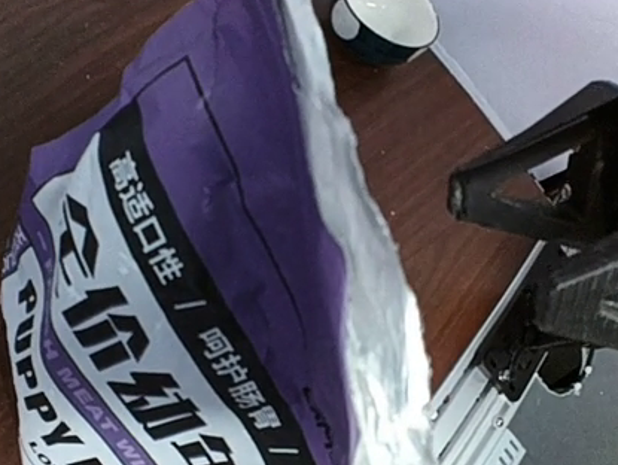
The spot at (x=0, y=118) — depth?
[A] 14.2 centimeters [B] 34.4 centimeters [C] 22.1 centimeters [D] 9.1 centimeters
B

Estimate depth: the spot at (x=480, y=75).
[A] 33.2 centimeters [B] 200.2 centimeters [C] 110.0 centimeters [D] 60.5 centimeters
D

Of the spot at (x=547, y=167) and the spot at (x=46, y=391), which one is farther from the camera?
[A] the spot at (x=547, y=167) [B] the spot at (x=46, y=391)
A

Camera distance of the spot at (x=484, y=38)?
[A] 56.9 centimeters [B] 84.1 centimeters [C] 38.5 centimeters
A

I need to know if the spot at (x=550, y=237) is closer than 8.3 centimeters to the camera.
[A] Yes [B] No
B

